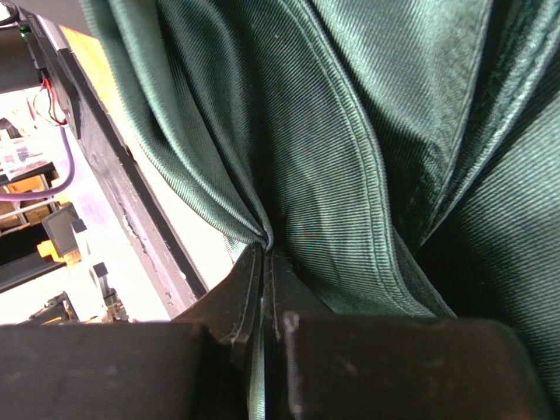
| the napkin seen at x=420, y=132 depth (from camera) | 8.2 cm |
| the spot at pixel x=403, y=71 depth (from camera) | 7.9 cm |
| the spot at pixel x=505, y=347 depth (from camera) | 3.3 cm |
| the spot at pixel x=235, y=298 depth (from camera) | 8.9 cm |
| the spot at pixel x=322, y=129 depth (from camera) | 10.3 cm |
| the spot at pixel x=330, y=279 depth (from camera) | 12.1 cm |
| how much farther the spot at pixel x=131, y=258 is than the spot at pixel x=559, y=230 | 37.9 cm |
